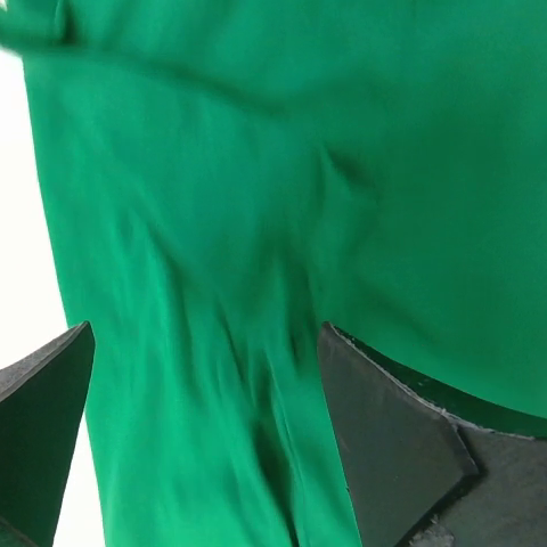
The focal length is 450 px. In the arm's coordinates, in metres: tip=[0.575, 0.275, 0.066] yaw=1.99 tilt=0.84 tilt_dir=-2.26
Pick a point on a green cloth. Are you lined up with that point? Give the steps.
Green cloth: pixel (266, 170)
Spot straight below the gripper: (243, 314)
Error right in the picture ≈ 0.010 m
Error up in the picture ≈ 0.056 m
Picture right, in the arm's axes = (cos(yaw), sin(yaw)) = (cos(1.99), sin(1.99)) = (-0.407, 0.913)
Picture up, in the arm's axes = (-sin(yaw), cos(yaw)) = (-0.913, -0.407)
Move = error right × picture right + error up × picture up = 0.010 × (-0.407, 0.913) + 0.056 × (-0.913, -0.407) = (-0.055, -0.014) m
Target = tip + move = (0.575, 0.275) + (-0.055, -0.014) = (0.520, 0.261) m
Length of the move = √((-0.055)² + (-0.014)²) = 0.057 m
Lined up (within 0.02 m)? 0.057 ≥ 0.02, so no
